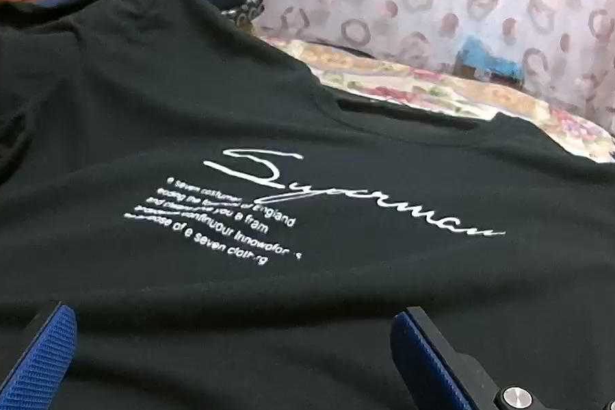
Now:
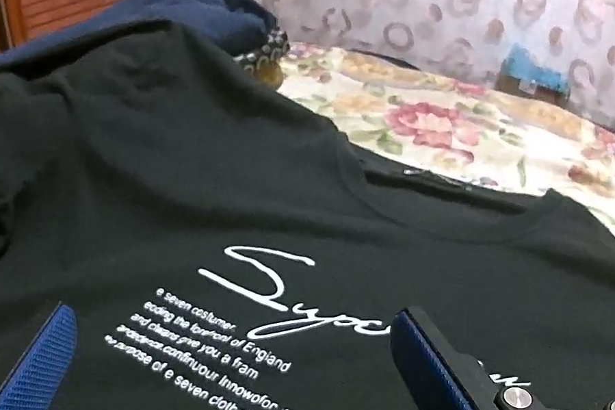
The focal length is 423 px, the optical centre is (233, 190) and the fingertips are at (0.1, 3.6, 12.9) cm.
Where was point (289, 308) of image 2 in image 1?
[286, 186]
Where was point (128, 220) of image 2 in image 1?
[135, 131]
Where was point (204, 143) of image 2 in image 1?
[197, 74]
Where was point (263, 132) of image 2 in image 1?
[247, 69]
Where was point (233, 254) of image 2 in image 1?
[231, 154]
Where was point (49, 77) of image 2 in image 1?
[58, 20]
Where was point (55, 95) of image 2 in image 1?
[65, 33]
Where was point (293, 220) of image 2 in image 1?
[280, 129]
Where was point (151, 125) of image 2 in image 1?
[151, 59]
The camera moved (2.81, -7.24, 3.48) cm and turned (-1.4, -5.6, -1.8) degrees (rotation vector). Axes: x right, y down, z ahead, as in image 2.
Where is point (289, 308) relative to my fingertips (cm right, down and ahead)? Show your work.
In image 1: (286, 186)
Lens distortion: small
Corrected for the turn = (286, 186) rotated by (1.4, 5.6, 1.8) degrees = (329, 178)
Parallax in y = 178 - 308 = -130 px
Pixels from centre = 178 - 190 = -12 px
Depth = (focal length * move down - pixels from centre * move ahead) / parallax = (423 * (-7.24) - (-12) * 3.48) / (-130) = (-3062.52 - (-41.76)) / (-130) = -3020.76 / (-130) = 23.2 cm
Right of the camera ~ 3.2 cm
Down from the camera ~ 6.7 cm
From the fingertips = (right, down, depth) - fingertips = (3.2, 6.7, 23.2) - (0.1, 3.6, 12.9) = (3.1, 3.1, 10.3) cm
Between the fingers? no
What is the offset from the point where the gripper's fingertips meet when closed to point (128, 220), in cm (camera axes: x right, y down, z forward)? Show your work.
In image 1: (135, 131)
Lens distortion: small
Corrected for the turn = (135, 131) rotated by (1.4, 5.6, 1.8) degrees = (179, 119)
Parallax in y = 119 - 220 = -101 px
Pixels from centre = 119 - 190 = -71 px
Depth = (focal length * move down - pixels from centre * move ahead) / parallax = (423 * (-7.24) - (-71) * 3.48) / (-101) = (-3062.52 - (-247.08)) / (-101) = -2815.44 / (-101) = 27.9 cm
Right of the camera = (x - centre x) * depth / focal length = (128 - 233) * 27.9 / 423 = -6.9 cm
Down from the camera = (y - centre y) * depth / focal length = (220 - 190) * 27.9 / 423 = 2.0 cm
From the fingertips = (right, down, depth) - fingertips = (-6.9, 2.0, 27.9) - (0.1, 3.6, 12.9) = (-7.0, -1.6, 15.0) cm
Between the fingers? no
